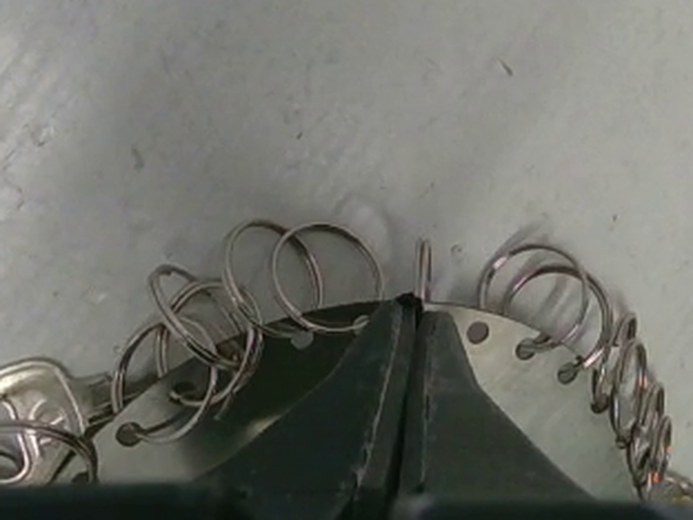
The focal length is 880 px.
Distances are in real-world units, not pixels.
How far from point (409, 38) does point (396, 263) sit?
44 mm

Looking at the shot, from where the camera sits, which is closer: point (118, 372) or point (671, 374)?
point (118, 372)

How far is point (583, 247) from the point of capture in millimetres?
185

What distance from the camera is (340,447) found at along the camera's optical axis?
0.291 ft

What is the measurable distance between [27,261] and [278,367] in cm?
4.9

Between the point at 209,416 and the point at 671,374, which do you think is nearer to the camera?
the point at 209,416

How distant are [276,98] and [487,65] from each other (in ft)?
0.138

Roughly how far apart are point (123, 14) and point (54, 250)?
43 millimetres

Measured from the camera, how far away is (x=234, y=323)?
6.69 inches

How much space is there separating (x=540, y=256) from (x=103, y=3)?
0.098m

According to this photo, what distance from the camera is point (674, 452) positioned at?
204mm

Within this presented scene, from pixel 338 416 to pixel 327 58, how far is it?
8.5cm

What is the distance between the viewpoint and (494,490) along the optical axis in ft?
0.247

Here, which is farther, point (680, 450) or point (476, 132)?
point (680, 450)

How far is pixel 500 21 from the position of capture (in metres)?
0.169

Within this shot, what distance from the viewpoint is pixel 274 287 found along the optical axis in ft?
0.560

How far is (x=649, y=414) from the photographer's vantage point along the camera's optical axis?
19.9 centimetres

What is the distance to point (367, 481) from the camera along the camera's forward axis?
0.080 m

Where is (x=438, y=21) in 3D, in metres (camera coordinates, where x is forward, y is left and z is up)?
(0.166, -0.018, 0.046)

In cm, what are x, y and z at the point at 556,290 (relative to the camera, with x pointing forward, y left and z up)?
(18.6, -4.5, -0.6)

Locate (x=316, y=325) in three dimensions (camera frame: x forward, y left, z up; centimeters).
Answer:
(17.3, 0.5, -1.3)
